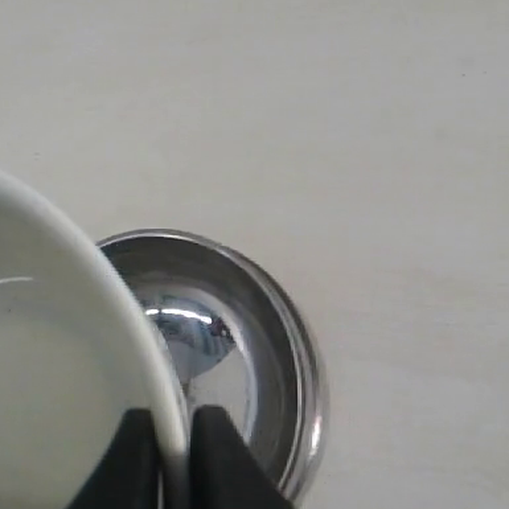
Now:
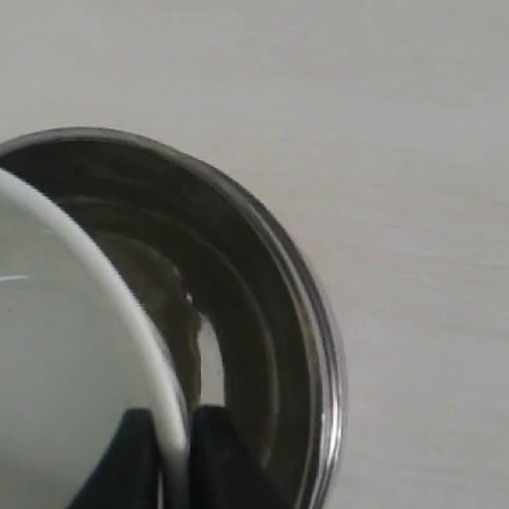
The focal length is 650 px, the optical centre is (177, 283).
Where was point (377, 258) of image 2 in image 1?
[352, 317]
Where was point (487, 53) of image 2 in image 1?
[425, 180]
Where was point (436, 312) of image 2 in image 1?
[393, 354]
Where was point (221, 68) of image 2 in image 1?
[246, 184]
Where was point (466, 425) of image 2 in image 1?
[412, 433]
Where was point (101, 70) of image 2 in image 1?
[162, 183]
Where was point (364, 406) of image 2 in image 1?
[343, 421]
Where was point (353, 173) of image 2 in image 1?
[336, 258]
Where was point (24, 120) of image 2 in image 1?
[105, 217]
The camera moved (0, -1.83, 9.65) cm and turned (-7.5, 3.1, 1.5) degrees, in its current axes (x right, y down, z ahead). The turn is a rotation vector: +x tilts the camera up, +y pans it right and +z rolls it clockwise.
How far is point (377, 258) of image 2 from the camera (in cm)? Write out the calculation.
Match in image 1: (352, 317)
Lens distortion: small
Corrected for the turn = (352, 317) rotated by (7.5, -3.1, -1.5) degrees = (315, 228)
Disparity in x = 315 − 377 = -62 px
Pixels from centre = 315 − 177 = 138 px
Depth = (focal length × move right − pixels from centre × move ahead) ÷ disparity = (650 × 0 − 138 × 9.65) ÷ (-62) = (0 − 1331.7) ÷ (-62) = -1331.7 ÷ (-62) = 21.5 cm
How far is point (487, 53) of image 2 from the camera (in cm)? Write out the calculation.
Match in image 1: (425, 180)
Lens distortion: small
Corrected for the turn = (425, 180) rotated by (7.5, -3.1, -1.5) degrees = (388, 87)
Disparity in x = 388 − 487 = -99 px
Pixels from centre = 388 − 177 = 211 px
Depth = (focal length × move right − pixels from centre × move ahead) ÷ disparity = (650 × 0 − 211 × 9.65) ÷ (-99) = (0 − 2036.15) ÷ (-99) = -2036.15 ÷ (-99) = 20.6 cm
